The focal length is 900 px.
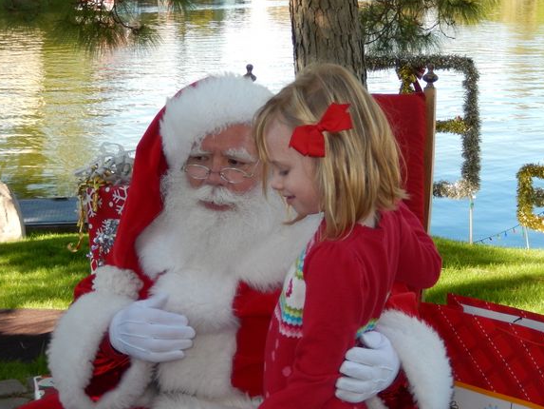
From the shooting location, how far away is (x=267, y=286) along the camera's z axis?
7.53 feet

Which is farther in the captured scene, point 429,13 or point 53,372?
point 429,13

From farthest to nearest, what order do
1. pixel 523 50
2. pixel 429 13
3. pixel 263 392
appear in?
pixel 523 50 → pixel 429 13 → pixel 263 392

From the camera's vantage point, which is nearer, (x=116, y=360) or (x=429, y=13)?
(x=116, y=360)

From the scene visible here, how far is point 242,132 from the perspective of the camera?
2.33m

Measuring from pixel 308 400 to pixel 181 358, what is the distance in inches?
23.0

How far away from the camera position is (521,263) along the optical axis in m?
6.16

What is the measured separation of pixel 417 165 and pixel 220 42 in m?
28.3

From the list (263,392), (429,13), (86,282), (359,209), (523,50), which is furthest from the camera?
(523,50)

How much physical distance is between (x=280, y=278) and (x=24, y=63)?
2774cm

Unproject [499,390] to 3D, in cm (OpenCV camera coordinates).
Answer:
(56, 46, 226)

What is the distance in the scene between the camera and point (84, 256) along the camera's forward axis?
20.8ft

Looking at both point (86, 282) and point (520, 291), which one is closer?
point (86, 282)

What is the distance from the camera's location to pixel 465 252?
6735 millimetres

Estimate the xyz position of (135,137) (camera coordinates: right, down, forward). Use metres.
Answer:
(-2.59, -1.27, 16.88)

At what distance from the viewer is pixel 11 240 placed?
24.2 ft

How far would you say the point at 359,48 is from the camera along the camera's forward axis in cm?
411

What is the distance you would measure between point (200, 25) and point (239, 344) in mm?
38016

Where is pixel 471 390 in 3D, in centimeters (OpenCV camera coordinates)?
(51, 47, 232)

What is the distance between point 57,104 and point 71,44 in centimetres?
1659

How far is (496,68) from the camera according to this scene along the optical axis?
2303 cm

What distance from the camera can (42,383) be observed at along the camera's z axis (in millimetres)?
2818

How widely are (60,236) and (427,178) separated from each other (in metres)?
4.82
